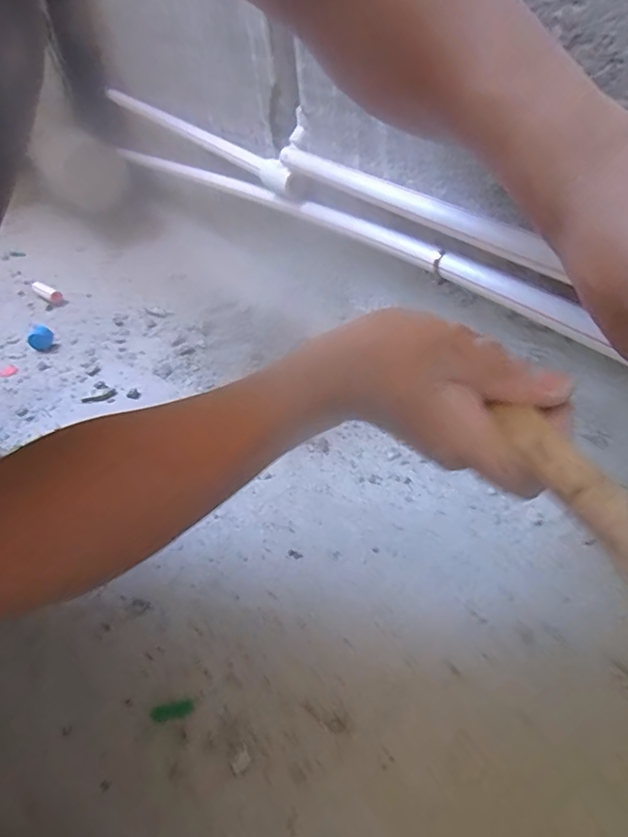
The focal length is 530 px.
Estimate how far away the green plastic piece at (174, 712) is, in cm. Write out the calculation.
Endpoints: (149, 715), (194, 706)
Actual span ≈ 3.0 cm
Apparent span = √((194 − 149)² + (715 − 706)²) = 46 px
Depth = focal length × actual span ÷ apparent span = 530 × 3.0 ÷ 46 = 34.6 cm
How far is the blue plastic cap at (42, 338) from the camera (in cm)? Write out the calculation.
Endpoints: (27, 339), (54, 339)
Actual span ≈ 3.7 cm
Apparent span = 54 − 27 = 27 px
Depth = focal length × actual span ÷ apparent span = 530 × 3.7 ÷ 27 = 72.6 cm
